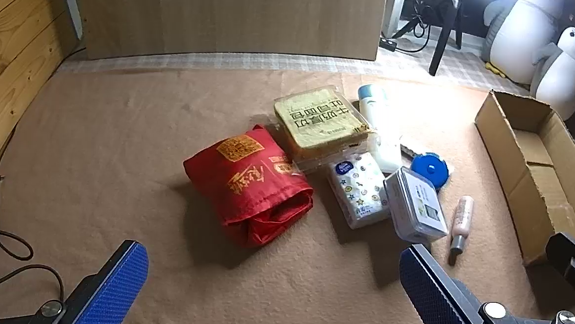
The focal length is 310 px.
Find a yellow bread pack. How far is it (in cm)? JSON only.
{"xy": [320, 121], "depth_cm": 33.5}
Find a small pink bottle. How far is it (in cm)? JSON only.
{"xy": [461, 220], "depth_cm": 28.5}
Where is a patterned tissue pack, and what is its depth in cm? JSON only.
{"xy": [359, 188], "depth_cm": 30.0}
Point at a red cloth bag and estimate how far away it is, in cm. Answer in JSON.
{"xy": [253, 188], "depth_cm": 27.8}
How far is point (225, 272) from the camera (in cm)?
26.8
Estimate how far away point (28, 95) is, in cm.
41.5
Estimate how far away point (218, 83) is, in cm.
45.0
